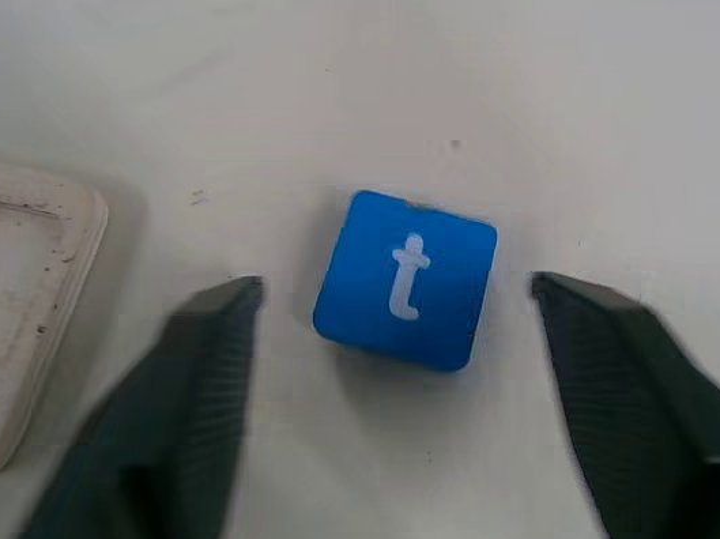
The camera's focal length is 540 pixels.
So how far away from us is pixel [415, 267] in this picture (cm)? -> 11.4cm
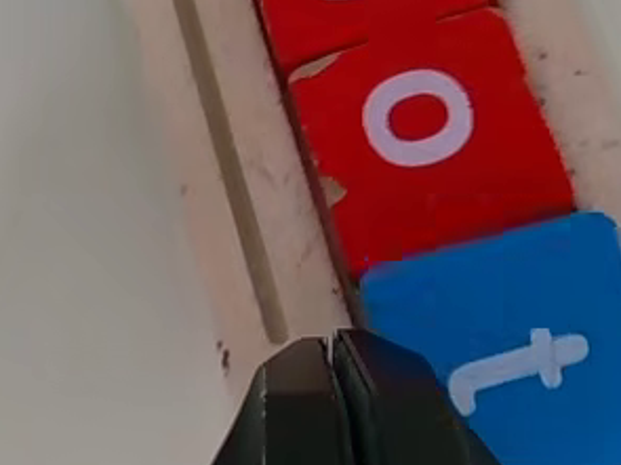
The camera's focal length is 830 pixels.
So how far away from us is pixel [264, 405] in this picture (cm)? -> 7.5cm
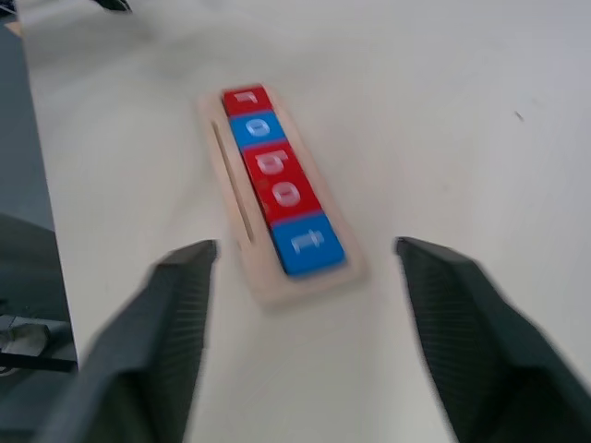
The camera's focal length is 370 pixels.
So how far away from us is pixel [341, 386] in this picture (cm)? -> 15.8cm
